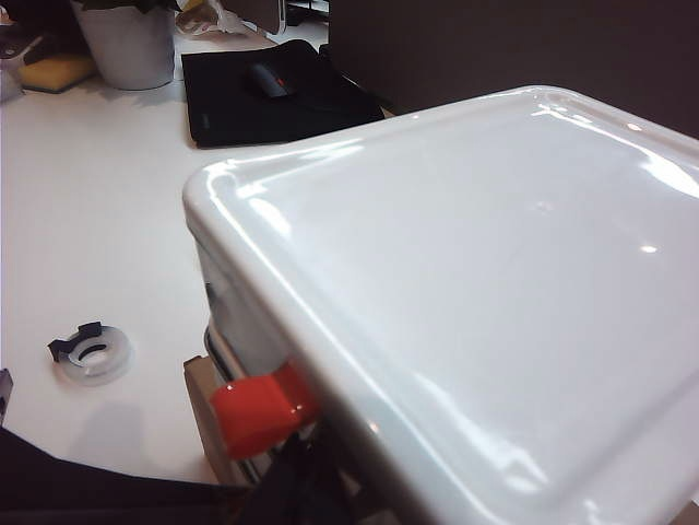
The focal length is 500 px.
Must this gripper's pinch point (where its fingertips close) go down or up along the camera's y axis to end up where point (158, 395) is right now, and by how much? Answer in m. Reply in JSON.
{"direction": "down", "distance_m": 0.064}

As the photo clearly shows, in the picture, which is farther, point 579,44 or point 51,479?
point 579,44

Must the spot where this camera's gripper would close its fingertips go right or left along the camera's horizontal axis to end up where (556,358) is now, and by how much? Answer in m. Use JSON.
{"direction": "right", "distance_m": 0.046}

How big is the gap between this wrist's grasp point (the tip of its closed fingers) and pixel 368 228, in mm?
53

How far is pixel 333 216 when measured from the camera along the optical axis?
4.88 inches

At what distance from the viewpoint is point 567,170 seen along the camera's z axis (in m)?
0.151

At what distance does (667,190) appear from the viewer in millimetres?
144

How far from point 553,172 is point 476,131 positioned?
31 mm

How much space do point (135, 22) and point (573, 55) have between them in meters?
0.656

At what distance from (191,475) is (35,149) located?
55.8 centimetres

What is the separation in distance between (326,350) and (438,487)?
0.029 metres

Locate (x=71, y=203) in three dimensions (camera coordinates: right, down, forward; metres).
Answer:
(-0.327, -0.065, 0.574)

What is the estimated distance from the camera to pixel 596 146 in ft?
0.539

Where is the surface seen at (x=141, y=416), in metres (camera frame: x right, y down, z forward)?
(-0.154, 0.112, 0.360)

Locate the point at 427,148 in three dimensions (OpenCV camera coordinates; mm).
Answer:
(22, -35, 155)

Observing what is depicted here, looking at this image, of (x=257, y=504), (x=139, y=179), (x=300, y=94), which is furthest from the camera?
(x=300, y=94)

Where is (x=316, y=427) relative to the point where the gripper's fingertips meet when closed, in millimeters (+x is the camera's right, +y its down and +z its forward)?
(2, -6, -3)

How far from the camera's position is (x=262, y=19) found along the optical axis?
112.0 centimetres

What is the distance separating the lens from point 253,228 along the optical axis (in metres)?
0.116

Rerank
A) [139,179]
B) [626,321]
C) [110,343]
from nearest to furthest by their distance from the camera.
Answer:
1. [626,321]
2. [110,343]
3. [139,179]

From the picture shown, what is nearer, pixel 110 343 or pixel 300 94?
pixel 110 343

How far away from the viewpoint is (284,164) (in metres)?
0.139

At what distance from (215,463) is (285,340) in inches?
9.79

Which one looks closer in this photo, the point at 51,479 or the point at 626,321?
the point at 626,321

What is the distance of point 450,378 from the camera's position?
8.4 cm

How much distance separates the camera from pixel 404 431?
0.076m

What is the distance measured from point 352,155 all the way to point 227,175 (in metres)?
0.037
